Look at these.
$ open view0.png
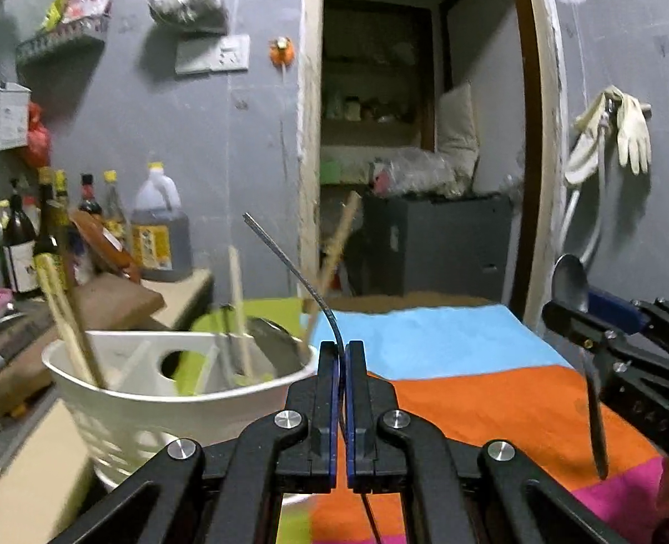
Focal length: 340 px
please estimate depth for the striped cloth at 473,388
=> 0.342m.
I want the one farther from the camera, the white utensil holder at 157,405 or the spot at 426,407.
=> The spot at 426,407.
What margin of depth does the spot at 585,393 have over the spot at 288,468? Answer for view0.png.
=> 0.237m.
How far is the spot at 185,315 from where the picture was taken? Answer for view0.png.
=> 0.541m.
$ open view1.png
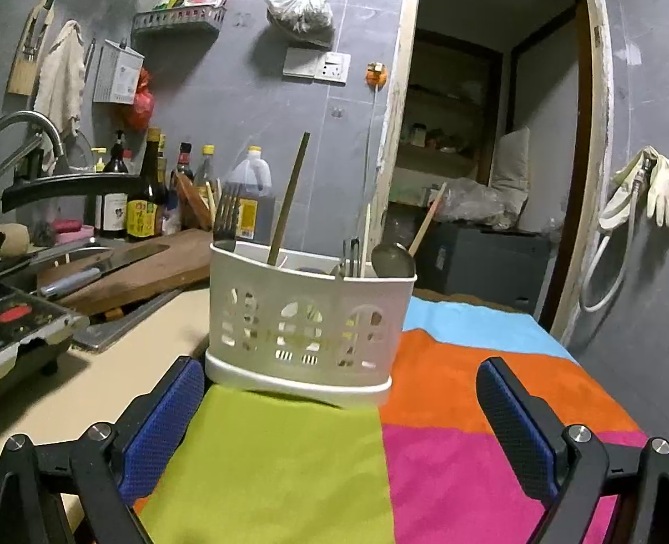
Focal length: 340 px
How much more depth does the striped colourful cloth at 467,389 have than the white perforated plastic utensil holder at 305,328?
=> 0.070m.
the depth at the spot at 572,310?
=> 0.927m.
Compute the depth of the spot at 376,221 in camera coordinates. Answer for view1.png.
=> 0.895m.
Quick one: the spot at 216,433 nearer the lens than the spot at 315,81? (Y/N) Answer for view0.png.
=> Y.
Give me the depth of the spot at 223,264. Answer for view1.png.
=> 0.279m.
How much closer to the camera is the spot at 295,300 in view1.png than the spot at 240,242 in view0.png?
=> 0.488m.
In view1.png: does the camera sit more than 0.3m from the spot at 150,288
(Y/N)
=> Y.
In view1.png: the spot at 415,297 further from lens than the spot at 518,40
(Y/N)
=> N.
